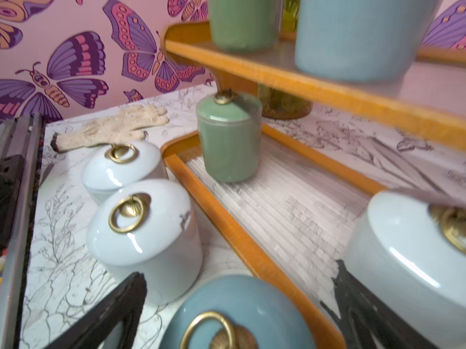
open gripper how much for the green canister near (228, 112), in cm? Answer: around 7.4 cm
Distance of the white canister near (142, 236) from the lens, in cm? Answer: around 12.9 cm
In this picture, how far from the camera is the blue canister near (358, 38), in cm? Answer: around 11.3 cm
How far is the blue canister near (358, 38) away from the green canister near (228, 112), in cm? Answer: around 12.8 cm
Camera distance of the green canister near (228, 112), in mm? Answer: around 213 mm
